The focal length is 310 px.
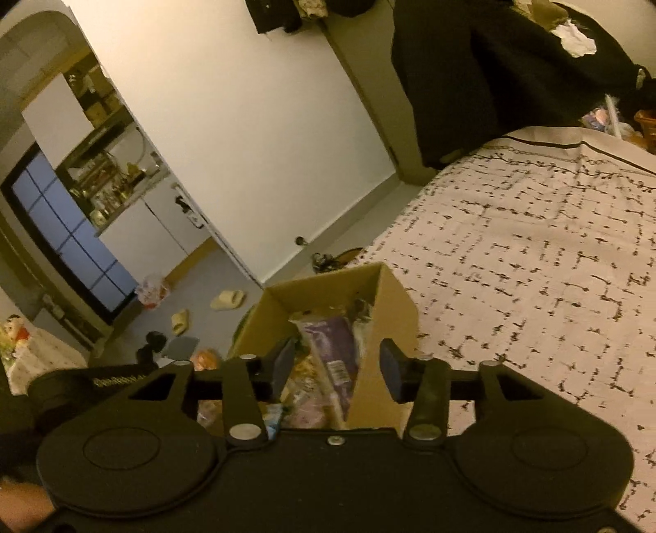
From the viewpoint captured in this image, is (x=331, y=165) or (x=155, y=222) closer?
(x=331, y=165)

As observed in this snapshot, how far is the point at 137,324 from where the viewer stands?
2067mm

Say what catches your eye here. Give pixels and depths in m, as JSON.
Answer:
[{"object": "bed cover", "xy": [533, 254], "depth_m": 0.288}, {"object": "box", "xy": [394, 304], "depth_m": 0.256}, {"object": "purple packet", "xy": [332, 345], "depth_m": 0.273}]

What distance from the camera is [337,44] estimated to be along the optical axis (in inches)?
45.35

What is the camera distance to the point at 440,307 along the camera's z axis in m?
0.317

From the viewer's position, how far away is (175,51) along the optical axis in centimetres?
86.8

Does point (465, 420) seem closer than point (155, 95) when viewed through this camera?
Yes

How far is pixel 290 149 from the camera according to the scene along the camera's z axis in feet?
4.155

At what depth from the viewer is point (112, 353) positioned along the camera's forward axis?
78.08 inches

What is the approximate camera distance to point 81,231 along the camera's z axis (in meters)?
2.074

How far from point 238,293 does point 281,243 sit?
36.8 centimetres

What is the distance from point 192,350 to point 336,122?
1.319 metres

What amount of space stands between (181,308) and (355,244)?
4.060 ft

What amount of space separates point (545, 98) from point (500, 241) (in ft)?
0.805

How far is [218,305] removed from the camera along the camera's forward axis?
4.968 ft

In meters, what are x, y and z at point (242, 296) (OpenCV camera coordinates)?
(-0.470, 0.131, 1.478)

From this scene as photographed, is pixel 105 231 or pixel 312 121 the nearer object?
pixel 312 121

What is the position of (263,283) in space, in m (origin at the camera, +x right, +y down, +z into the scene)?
(-0.339, 0.060, 1.387)
